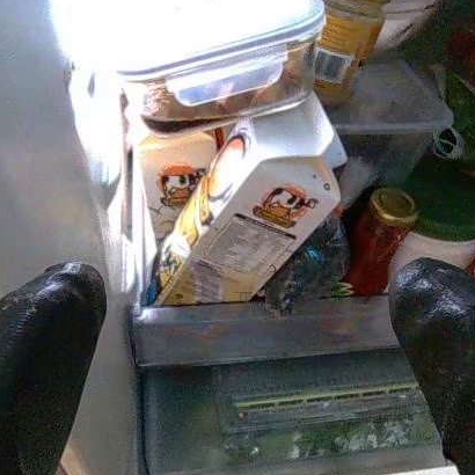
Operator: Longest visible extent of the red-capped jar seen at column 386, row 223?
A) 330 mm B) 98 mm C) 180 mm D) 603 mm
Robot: B
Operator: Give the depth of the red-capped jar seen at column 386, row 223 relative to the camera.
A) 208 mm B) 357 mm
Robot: B
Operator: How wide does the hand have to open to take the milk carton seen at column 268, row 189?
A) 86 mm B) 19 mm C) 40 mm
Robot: A
